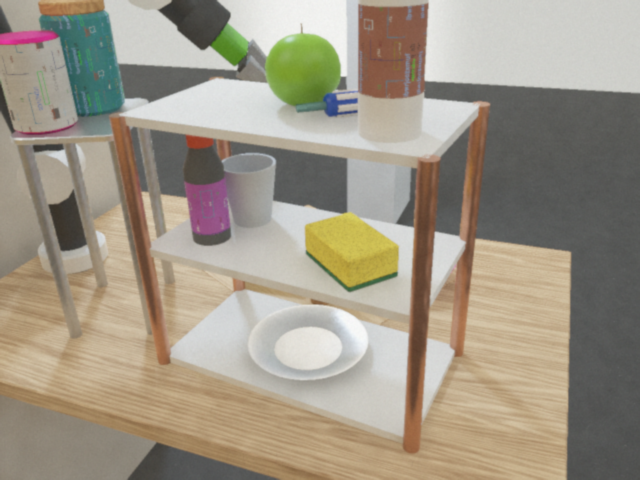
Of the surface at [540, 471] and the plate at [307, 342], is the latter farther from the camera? Yes
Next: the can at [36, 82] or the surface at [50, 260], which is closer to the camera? The can at [36, 82]
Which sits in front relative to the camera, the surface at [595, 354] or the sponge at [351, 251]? The sponge at [351, 251]
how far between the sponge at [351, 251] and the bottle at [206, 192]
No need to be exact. Roughly 19 cm
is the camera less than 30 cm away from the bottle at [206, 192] No
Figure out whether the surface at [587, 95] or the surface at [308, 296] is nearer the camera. The surface at [308, 296]
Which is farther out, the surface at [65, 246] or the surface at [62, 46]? The surface at [65, 246]
